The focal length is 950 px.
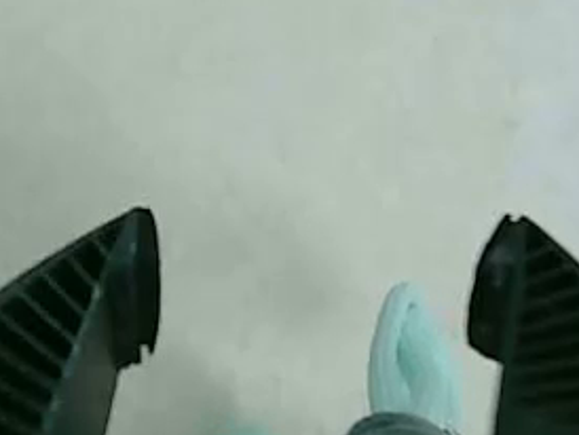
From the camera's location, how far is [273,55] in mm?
295

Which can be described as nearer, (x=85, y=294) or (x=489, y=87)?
(x=85, y=294)

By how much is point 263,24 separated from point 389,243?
79 mm

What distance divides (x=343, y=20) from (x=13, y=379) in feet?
0.715

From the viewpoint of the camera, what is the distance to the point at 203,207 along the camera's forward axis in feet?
0.947

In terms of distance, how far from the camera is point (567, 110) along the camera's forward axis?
29.3 centimetres

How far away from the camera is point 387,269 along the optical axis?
0.286 metres

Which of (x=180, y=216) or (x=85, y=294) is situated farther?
(x=180, y=216)

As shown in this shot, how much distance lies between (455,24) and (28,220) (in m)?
0.145

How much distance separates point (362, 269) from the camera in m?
0.286

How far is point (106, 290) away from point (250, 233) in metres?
0.169

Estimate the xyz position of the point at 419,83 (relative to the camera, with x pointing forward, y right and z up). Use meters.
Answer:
(0.294, 0.040, 0.041)

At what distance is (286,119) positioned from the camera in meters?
0.292

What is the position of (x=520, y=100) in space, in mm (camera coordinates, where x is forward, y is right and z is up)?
(293, 70, 36)

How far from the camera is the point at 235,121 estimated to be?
292 mm

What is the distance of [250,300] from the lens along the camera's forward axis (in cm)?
28.5

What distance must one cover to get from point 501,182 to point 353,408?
0.079 metres

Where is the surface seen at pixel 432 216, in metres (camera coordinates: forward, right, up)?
(0.288, 0.042, 0.001)

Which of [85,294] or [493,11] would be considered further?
[493,11]

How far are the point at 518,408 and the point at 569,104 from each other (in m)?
0.217

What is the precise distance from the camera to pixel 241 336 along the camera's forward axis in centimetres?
28.4
